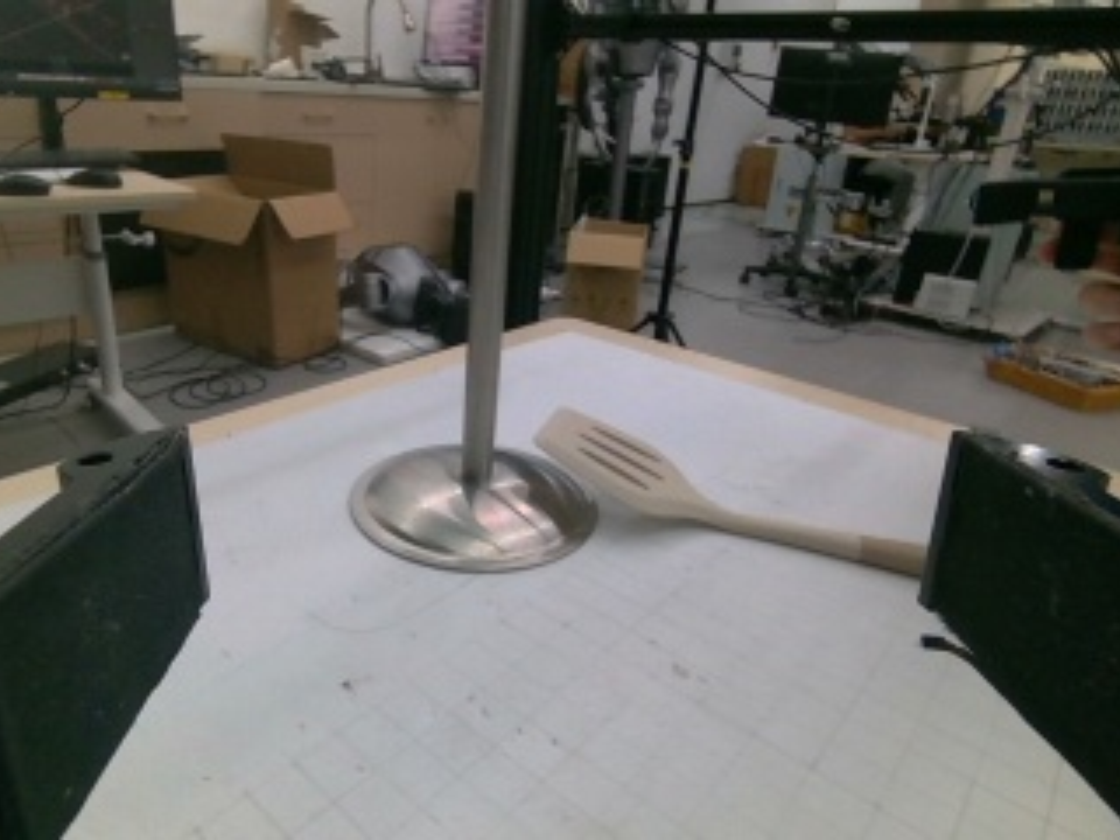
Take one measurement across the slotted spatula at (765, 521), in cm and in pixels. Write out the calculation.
Actual size ≈ 21.7 cm
Opposite edges: (537, 434), (890, 570)
Apparent size = √((890 − 537)² + (570 − 434)²) = 378 px
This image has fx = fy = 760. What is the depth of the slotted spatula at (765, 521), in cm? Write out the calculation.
Depth = focal length × actual size / apparent size = 760 × 21.7 / 378 = 43.6 cm
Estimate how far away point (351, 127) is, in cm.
278.3
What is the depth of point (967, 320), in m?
3.041
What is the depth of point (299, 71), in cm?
279.6
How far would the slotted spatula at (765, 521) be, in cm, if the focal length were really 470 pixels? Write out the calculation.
Depth = focal length × actual size / apparent size = 470 × 21.7 / 378 = 27.0 cm
